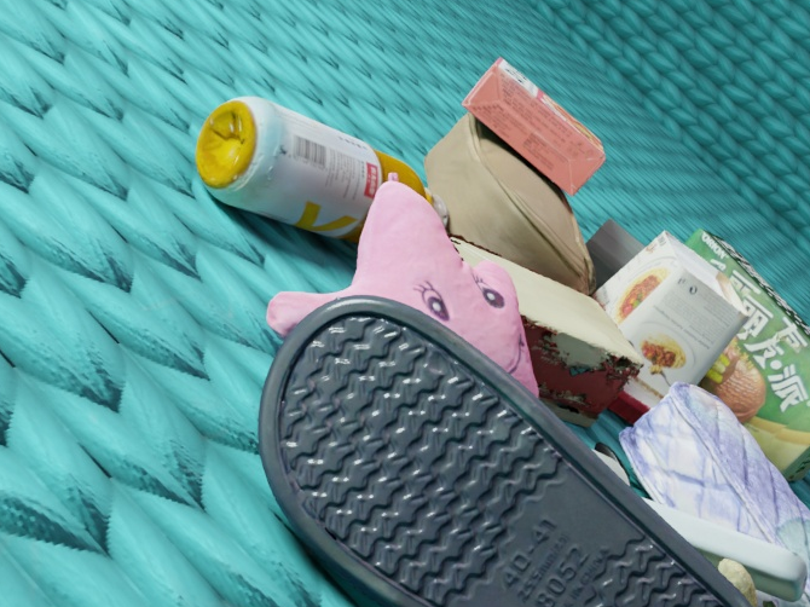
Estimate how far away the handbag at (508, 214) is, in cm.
89.6
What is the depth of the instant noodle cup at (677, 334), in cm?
88.4
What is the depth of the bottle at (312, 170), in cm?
73.1
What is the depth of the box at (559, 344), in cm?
75.9
